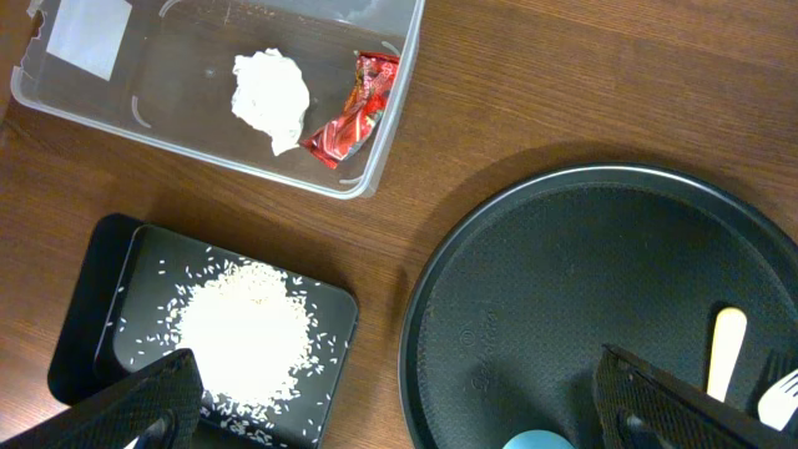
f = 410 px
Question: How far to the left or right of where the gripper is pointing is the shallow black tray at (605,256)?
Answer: 18.6 cm to the right

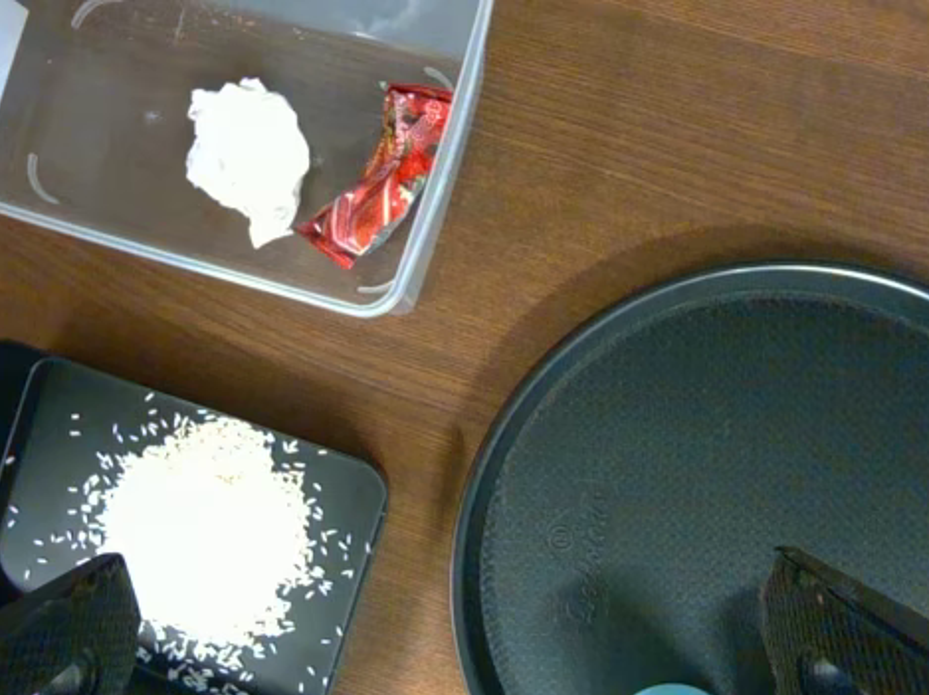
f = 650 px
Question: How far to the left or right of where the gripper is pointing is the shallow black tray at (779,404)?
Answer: 18.5 cm to the right

